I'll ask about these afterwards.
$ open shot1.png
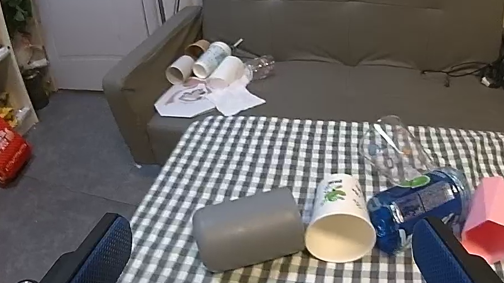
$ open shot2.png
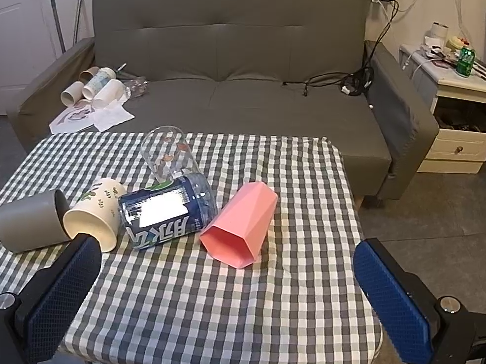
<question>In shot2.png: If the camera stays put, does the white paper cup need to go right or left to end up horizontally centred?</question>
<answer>right</answer>
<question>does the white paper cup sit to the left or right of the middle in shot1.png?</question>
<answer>right</answer>
